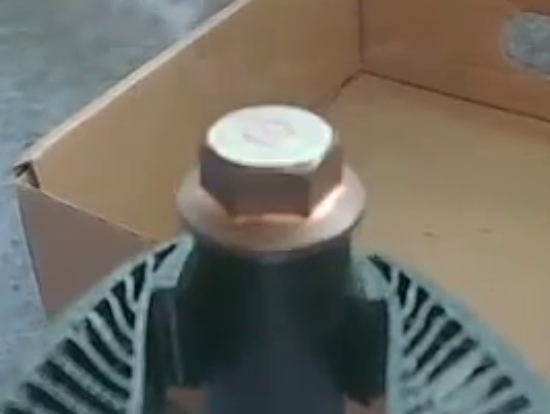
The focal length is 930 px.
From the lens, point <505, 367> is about 10cm away.
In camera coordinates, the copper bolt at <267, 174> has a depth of 10cm.
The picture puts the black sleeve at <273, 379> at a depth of 12cm.
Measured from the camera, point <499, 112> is 38cm away.
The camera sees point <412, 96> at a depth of 39cm.
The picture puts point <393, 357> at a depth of 10cm.
